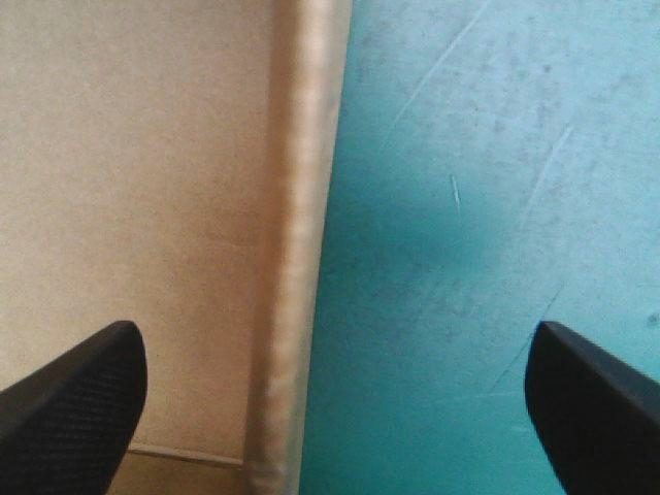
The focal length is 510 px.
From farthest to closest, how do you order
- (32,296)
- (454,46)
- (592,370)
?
(32,296)
(454,46)
(592,370)

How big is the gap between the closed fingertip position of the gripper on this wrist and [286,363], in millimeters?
53

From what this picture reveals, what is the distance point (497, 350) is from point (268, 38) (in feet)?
0.398

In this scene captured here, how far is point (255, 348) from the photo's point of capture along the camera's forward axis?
17.1 cm

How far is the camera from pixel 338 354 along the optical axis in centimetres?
17.3

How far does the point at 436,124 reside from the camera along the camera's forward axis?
15.1cm

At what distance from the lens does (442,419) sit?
177mm

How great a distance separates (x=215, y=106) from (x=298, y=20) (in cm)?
3.5

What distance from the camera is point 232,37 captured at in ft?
0.481

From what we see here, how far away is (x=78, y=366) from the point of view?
0.095 m

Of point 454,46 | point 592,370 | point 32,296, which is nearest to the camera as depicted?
point 592,370

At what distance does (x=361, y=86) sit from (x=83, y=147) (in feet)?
0.284

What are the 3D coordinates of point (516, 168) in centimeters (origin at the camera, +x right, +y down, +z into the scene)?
(5.6, -1.6, 15.3)

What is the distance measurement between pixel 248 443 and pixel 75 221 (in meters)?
0.095

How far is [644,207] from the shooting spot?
6.05 inches

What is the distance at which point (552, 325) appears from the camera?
0.383 ft

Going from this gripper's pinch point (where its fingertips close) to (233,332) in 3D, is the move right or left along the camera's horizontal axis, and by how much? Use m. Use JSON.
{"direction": "left", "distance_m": 0.033}

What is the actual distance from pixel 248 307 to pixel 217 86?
7.1 cm

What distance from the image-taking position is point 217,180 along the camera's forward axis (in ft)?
0.517

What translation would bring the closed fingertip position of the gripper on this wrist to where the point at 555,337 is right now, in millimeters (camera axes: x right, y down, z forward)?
(46, -8, -14)

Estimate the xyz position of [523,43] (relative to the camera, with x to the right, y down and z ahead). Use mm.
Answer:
(54, -50, 144)

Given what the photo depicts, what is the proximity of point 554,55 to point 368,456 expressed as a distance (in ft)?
0.472

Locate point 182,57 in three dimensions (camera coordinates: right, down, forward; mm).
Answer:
(-43, -48, 148)

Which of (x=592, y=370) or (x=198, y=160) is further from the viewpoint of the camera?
(x=198, y=160)

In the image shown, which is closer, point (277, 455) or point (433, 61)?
point (433, 61)

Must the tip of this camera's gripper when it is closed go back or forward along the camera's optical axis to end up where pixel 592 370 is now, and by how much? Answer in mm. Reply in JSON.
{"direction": "back", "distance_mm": 27}

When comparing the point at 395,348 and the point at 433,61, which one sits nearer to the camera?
the point at 433,61
